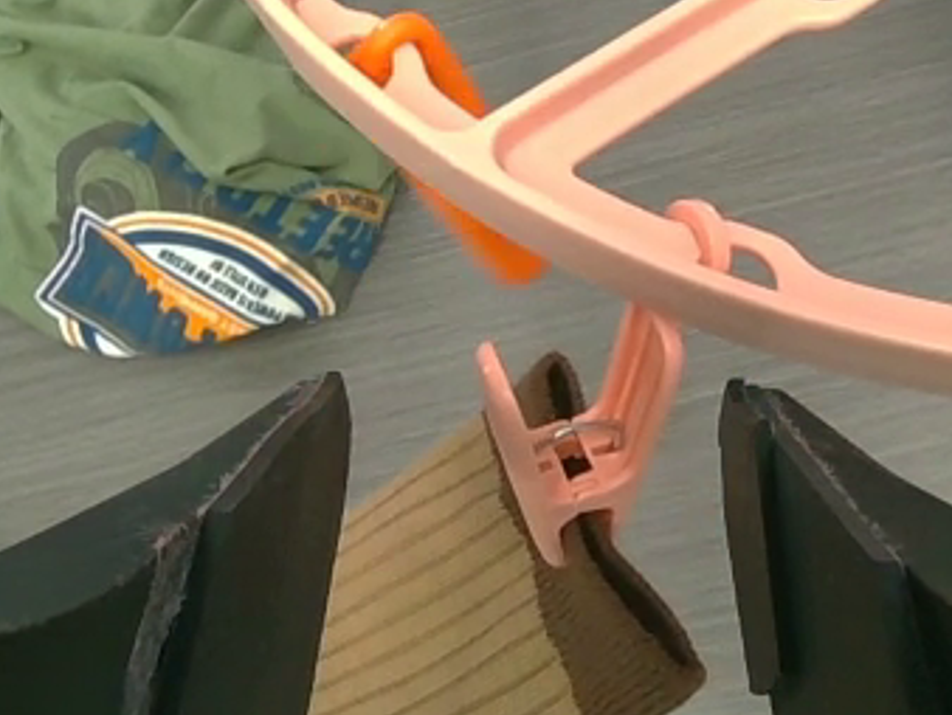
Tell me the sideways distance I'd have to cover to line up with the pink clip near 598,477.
right 1.0 centimetres
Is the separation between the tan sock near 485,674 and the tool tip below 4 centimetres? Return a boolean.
false
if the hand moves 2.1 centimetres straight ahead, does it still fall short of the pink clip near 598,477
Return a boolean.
false
